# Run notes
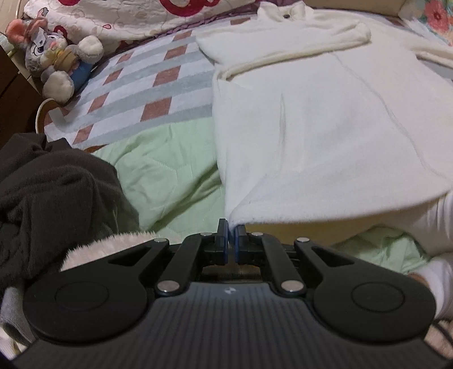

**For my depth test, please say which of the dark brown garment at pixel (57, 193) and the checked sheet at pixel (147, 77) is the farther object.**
Between the checked sheet at pixel (147, 77) and the dark brown garment at pixel (57, 193), the one that lies farther from the camera is the checked sheet.

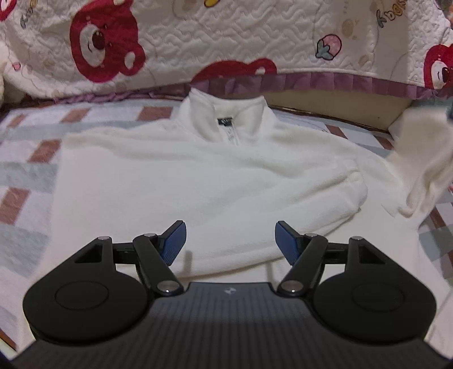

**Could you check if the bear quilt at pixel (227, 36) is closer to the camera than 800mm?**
Yep.

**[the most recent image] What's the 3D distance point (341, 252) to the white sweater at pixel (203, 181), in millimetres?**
Taking depth into account, point (341, 252) and the white sweater at pixel (203, 181) are 194mm apart.

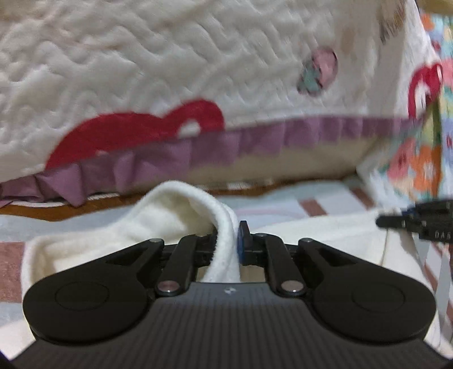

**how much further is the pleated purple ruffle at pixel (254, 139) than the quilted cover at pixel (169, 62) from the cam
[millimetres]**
The camera's distance to the pleated purple ruffle at pixel (254, 139) is greater than its distance to the quilted cover at pixel (169, 62) by 95mm.

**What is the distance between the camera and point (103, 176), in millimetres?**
From the lens, point (103, 176) is about 189mm away.

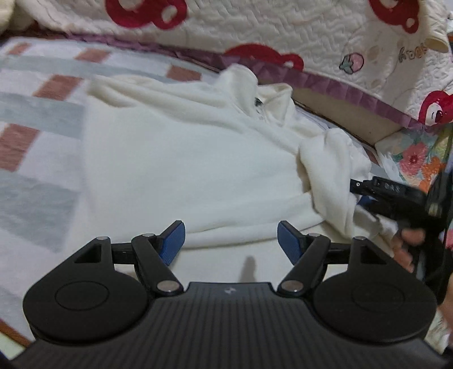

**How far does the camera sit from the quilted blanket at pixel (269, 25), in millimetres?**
The range from the camera to the quilted blanket at pixel (269, 25) is 377mm.

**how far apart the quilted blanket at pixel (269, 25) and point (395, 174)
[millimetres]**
Between the quilted blanket at pixel (269, 25) and point (395, 174), the distance is 661mm.

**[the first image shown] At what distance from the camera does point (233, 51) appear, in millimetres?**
The depth of point (233, 51) is 422mm.

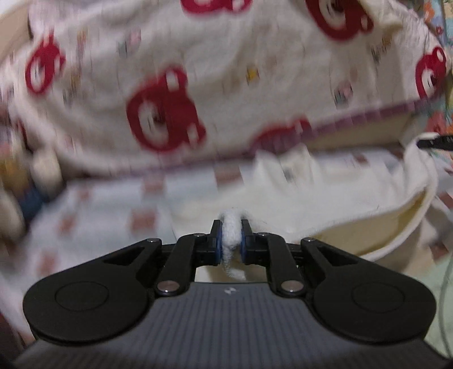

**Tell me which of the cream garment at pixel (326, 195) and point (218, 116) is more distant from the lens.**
Depth comparison of the cream garment at pixel (326, 195) and point (218, 116): the farther is point (218, 116).

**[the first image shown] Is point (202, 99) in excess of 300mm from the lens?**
Yep.

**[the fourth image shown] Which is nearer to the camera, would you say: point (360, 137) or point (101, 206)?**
Looking at point (360, 137) and point (101, 206), the camera sits closer to point (101, 206).

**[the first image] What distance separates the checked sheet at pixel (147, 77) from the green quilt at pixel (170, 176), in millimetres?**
The distance separating the checked sheet at pixel (147, 77) and the green quilt at pixel (170, 176) is roughly 371mm.

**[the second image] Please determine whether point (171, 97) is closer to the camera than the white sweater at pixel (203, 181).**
Nope.

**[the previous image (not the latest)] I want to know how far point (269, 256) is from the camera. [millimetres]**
The camera is separated from point (269, 256) by 210mm.

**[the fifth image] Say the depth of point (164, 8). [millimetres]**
The z-distance from the camera to point (164, 8) is 422mm.

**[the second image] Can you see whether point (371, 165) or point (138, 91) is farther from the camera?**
Ranking point (371, 165) and point (138, 91) by depth, the farther comes out as point (138, 91).

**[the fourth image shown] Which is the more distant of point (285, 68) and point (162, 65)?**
Of point (285, 68) and point (162, 65), the one with the larger depth is point (285, 68).

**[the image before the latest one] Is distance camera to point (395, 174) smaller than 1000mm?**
Yep.

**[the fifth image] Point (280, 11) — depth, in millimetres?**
Point (280, 11) is at a depth of 429mm.

